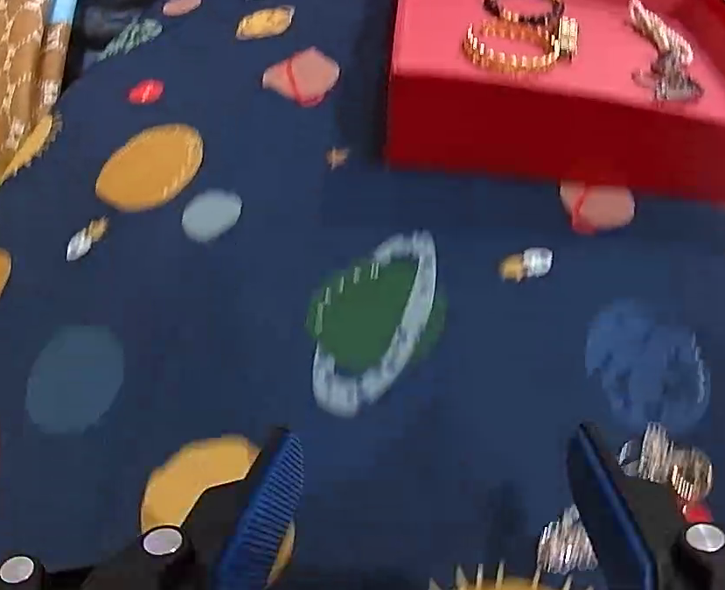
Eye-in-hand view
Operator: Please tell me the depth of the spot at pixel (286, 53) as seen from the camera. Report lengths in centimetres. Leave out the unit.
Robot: 28.9
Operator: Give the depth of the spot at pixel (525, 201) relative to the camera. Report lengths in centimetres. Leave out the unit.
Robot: 21.8
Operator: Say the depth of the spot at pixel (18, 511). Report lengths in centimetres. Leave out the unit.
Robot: 14.0
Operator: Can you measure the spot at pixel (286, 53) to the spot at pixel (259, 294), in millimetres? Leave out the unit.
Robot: 170
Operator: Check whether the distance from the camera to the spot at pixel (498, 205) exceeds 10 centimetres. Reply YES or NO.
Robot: YES
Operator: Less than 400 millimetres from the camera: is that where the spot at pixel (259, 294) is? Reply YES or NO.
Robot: YES
